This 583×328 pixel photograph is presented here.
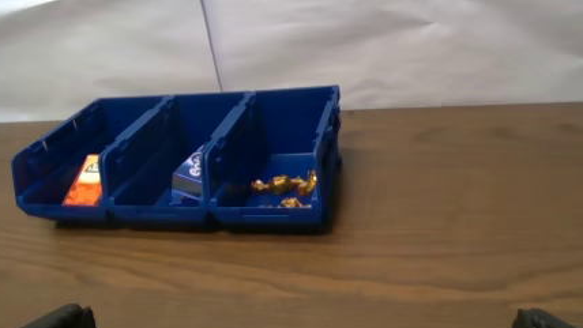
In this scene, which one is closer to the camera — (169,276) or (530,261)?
(530,261)

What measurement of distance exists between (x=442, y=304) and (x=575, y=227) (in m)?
0.140

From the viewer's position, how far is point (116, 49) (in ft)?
2.126

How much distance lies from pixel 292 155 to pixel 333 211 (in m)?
0.118

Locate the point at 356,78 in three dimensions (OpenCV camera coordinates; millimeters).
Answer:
(85, -112, 585)

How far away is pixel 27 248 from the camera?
1.424ft

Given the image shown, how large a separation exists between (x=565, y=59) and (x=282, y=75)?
0.348 metres

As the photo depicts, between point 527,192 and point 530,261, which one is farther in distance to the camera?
point 527,192

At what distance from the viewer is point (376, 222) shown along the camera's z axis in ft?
1.289

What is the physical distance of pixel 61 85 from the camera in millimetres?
701

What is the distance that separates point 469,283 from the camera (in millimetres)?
316

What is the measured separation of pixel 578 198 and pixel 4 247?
1.769ft

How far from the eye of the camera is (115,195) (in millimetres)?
409

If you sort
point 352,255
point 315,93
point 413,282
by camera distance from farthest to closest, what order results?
point 315,93 > point 352,255 > point 413,282

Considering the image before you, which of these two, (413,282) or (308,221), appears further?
(308,221)

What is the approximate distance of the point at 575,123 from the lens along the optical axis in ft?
1.629

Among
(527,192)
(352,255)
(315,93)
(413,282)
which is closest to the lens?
(413,282)

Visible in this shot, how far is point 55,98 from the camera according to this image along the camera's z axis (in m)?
0.718

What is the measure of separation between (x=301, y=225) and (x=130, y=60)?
40.9 centimetres

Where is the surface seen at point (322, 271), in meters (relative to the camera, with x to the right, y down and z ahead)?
(0.024, 0.085, 0.349)

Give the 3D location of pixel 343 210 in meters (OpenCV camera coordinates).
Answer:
(0.049, 0.043, 0.416)

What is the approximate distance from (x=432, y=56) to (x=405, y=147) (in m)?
0.131

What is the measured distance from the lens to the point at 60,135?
1.563 ft
